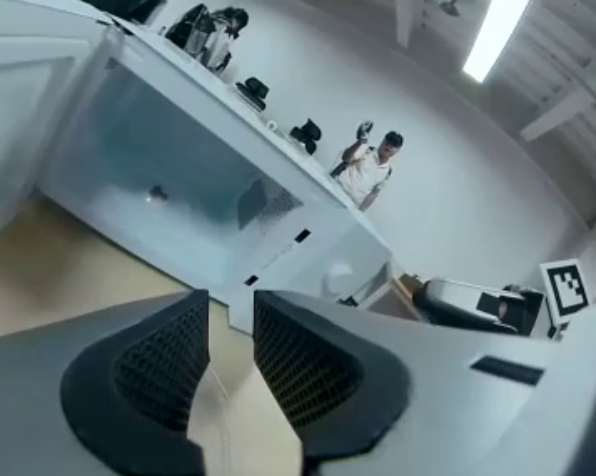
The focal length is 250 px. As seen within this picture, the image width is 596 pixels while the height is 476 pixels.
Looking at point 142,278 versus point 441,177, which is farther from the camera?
point 441,177

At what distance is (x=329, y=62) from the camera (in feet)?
9.49

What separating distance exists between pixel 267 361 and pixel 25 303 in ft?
0.84

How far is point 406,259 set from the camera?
2.88m

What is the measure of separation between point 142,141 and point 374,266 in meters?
0.50

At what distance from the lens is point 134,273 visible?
31.0cm

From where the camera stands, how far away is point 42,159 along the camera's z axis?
17.9cm

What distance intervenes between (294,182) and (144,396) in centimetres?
26.1

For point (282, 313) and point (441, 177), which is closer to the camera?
point (282, 313)

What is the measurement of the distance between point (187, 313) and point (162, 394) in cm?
3.3

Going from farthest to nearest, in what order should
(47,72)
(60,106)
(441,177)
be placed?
(441,177), (60,106), (47,72)

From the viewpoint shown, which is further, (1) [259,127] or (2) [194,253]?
(2) [194,253]

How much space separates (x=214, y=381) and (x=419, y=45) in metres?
3.73

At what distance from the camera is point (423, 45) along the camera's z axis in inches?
99.56

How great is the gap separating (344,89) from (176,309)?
3439 mm

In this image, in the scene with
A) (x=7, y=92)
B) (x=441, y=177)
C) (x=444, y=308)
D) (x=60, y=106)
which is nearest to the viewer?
(x=7, y=92)

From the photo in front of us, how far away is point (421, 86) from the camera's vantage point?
2630 millimetres

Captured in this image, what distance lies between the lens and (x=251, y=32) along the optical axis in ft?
10.15

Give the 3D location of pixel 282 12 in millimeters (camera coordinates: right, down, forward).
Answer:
(-29, -3410, 2933)

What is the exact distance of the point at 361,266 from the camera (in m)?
0.36

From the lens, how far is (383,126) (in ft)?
9.27

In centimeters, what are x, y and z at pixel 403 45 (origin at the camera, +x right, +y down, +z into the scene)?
(147.7, -226.9, 260.4)

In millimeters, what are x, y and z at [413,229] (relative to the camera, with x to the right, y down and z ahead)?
(1270, -55, 2839)
